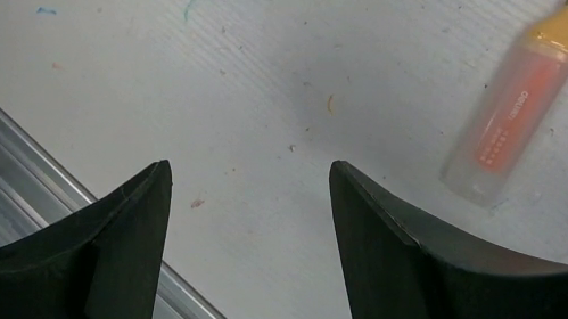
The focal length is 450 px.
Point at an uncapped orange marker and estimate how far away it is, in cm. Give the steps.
Location: (513, 113)
Edges: (495, 75), (549, 107)
Size in the image = √((549 − 495)² + (107 − 75)²) = 63 px
Real size ≈ 2.6 cm
Depth = focal length × real size / size in the image = 450 × 2.6 / 63 = 18.6 cm
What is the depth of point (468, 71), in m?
0.210
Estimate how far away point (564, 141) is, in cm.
20.0
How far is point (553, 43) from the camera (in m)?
0.185
